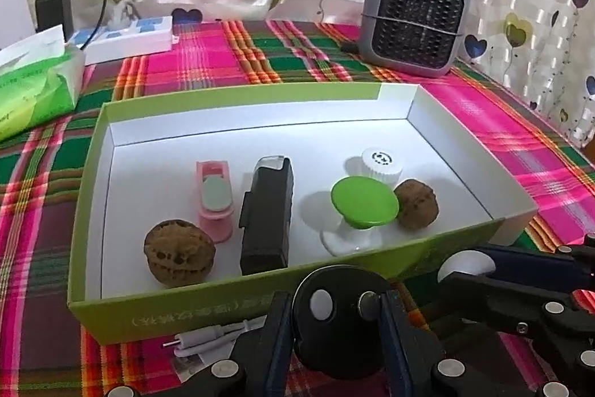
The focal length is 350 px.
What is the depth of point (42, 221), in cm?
15.4
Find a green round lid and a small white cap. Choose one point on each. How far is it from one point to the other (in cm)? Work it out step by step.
Green round lid: at (362, 201), depth ≈ 16.7 cm
Small white cap: at (378, 165), depth ≈ 21.0 cm
Difference across the image ≈ 2.6 cm
Depth difference = 21.0 - 16.7 = 4.3 cm
Distance = √(difference across the image² + depth difference²) = √(2.6² + 4.3²) = 5.0 cm
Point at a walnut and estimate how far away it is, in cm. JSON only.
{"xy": [179, 250], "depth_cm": 13.5}
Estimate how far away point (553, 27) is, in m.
0.631
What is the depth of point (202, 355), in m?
0.122
